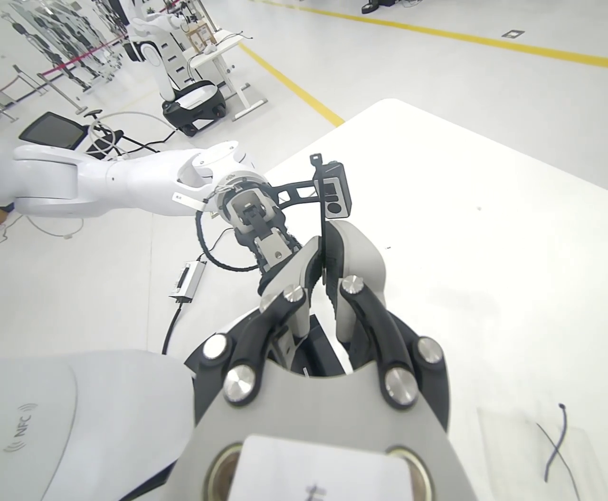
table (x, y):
(474,190)
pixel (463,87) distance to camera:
1.69 m
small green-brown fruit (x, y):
no small green-brown fruit in this image
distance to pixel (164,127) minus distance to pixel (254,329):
2.81 m
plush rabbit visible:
false
